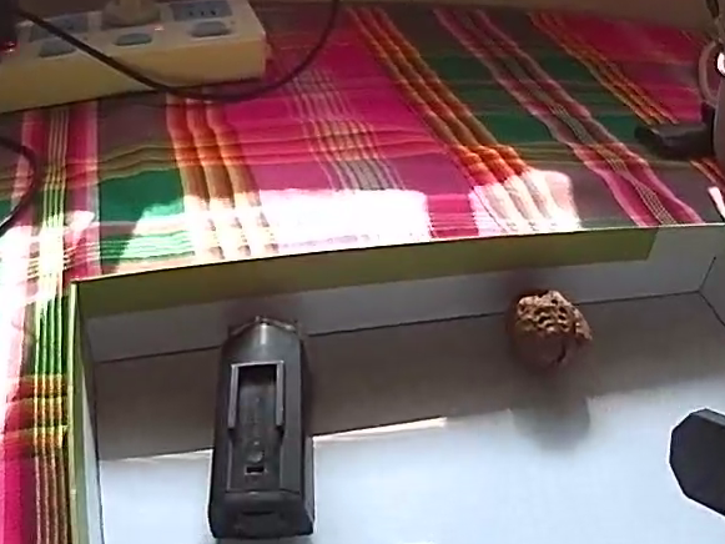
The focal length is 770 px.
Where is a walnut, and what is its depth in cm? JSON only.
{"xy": [545, 330], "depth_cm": 23.5}
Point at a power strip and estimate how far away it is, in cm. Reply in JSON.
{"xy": [199, 43], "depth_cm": 37.8}
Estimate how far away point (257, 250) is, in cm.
28.8
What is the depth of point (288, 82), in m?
0.40
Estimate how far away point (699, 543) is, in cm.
20.7
